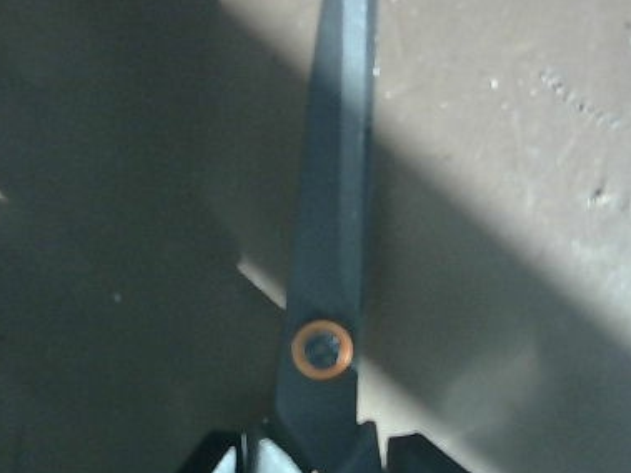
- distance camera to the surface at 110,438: 14.8 cm
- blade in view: Y
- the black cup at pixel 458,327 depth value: not in this picture
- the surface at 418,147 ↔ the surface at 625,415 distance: 6.5 cm
